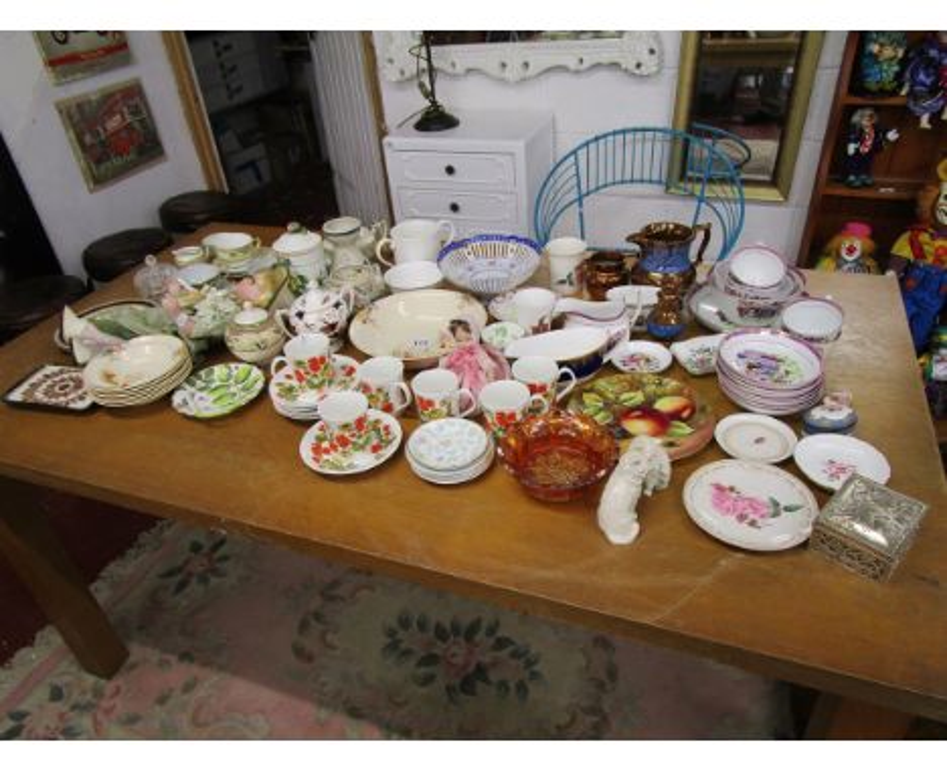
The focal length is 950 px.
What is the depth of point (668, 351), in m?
1.611
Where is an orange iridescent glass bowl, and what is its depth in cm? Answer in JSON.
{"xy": [559, 454], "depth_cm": 140.0}
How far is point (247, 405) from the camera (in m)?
1.602
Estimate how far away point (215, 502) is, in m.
1.409
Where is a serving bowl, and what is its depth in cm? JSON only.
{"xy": [413, 324], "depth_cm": 173.9}
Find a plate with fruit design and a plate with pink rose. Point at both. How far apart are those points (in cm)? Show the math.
Plate with fruit design: at (648, 411), depth: about 146.7 cm
Plate with pink rose: at (751, 504), depth: about 130.2 cm
Difference in the image plane: about 16.6 cm
Depth difference = 146.7 - 130.2 = 16.5 cm
Total distance = sqrt(difference in the image plane^2 + depth difference^2) = sqrt(16.6^2 + 16.5^2) = 23.4 cm
